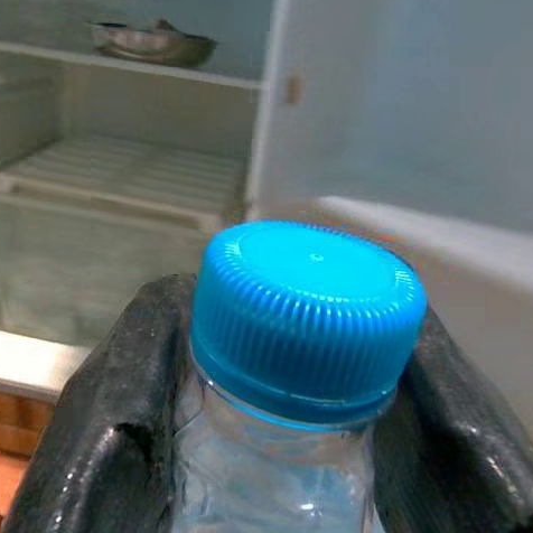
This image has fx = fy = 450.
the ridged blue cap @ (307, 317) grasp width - 32 millimetres
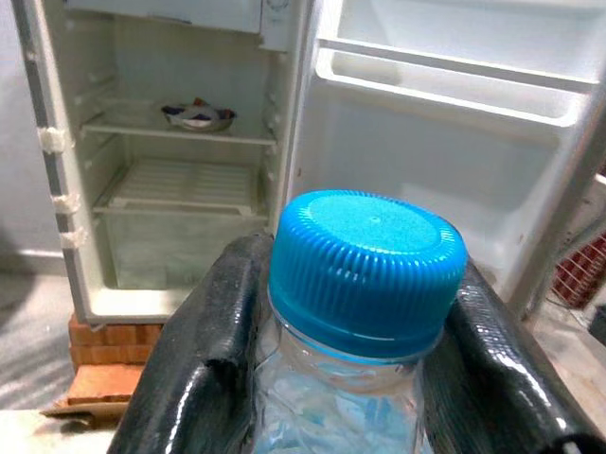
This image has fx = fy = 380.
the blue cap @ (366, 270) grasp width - 32 millimetres
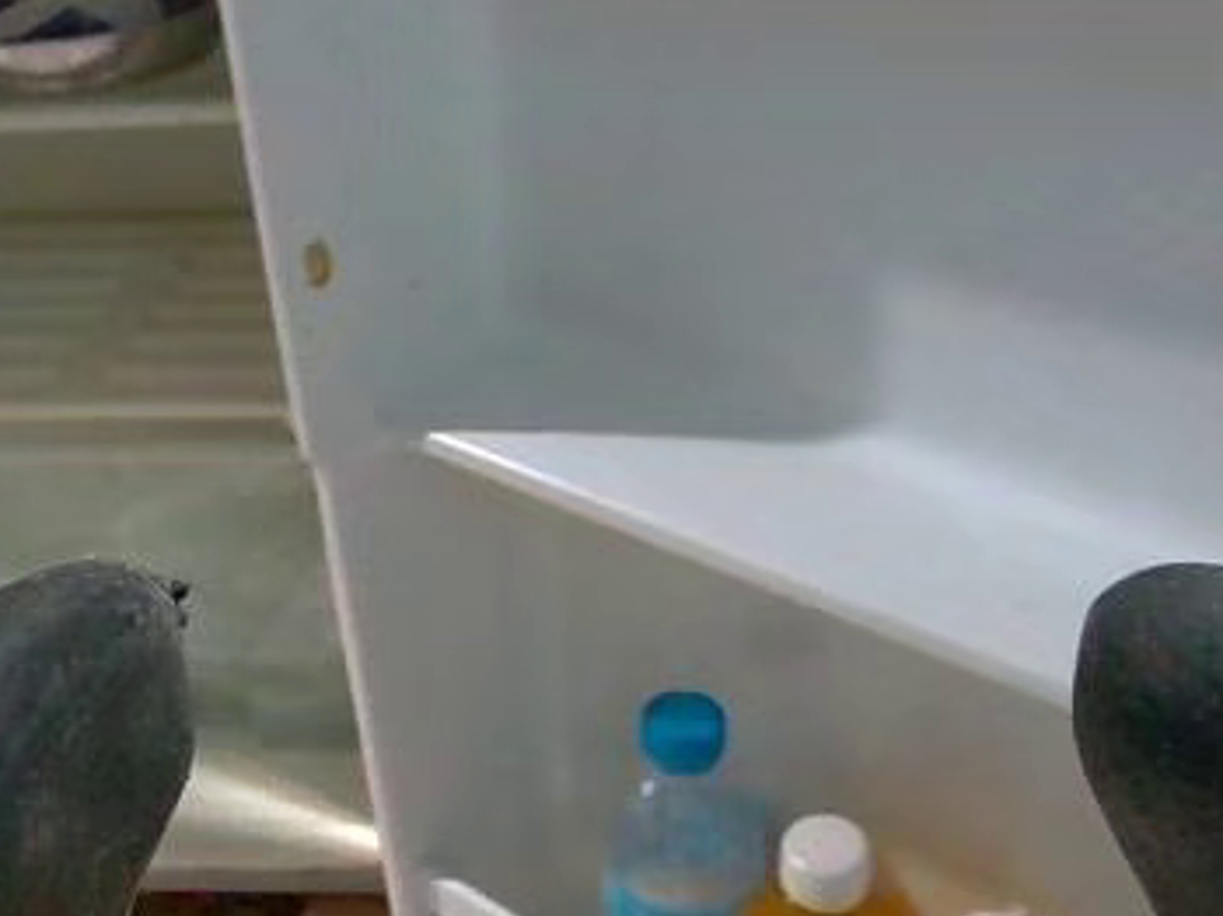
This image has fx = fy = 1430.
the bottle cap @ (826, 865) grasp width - 31 millimetres
